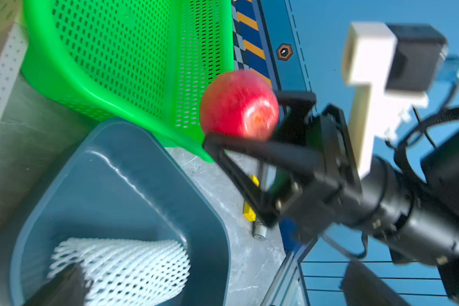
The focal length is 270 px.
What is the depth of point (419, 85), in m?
0.155
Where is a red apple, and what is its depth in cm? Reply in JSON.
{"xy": [239, 101], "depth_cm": 19.2}
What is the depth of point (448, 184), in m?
0.189
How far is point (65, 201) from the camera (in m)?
0.245
